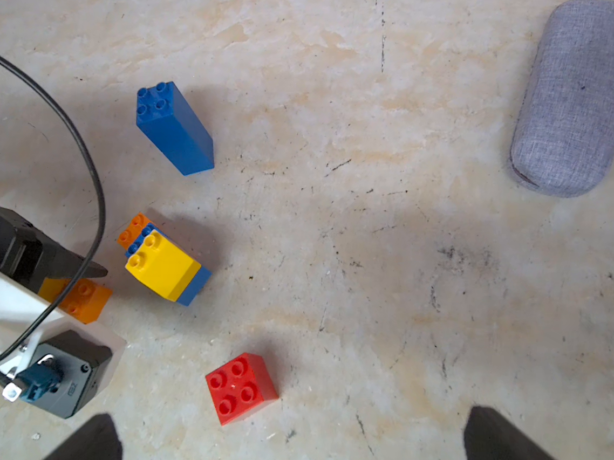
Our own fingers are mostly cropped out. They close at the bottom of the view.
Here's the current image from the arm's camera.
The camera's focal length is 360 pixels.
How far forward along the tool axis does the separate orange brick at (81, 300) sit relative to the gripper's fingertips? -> 18.6 centimeters
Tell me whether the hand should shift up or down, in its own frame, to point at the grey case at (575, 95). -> up
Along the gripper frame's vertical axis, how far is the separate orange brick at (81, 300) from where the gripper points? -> 9.5 centimeters down
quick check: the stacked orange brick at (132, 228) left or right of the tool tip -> left
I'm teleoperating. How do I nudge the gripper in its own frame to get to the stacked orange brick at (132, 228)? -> 14.1 centimeters left, 5.1 centimeters down and 22.6 centimeters forward
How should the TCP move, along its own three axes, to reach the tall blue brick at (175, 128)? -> 9.6 centimeters left, 2.8 centimeters up and 23.9 centimeters forward
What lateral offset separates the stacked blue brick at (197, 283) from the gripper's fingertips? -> 7.4 centimeters left
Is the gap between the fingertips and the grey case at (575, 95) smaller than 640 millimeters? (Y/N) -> Y
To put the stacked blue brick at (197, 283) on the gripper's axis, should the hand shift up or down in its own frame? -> down
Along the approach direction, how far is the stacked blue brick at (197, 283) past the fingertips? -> 17.7 centimeters
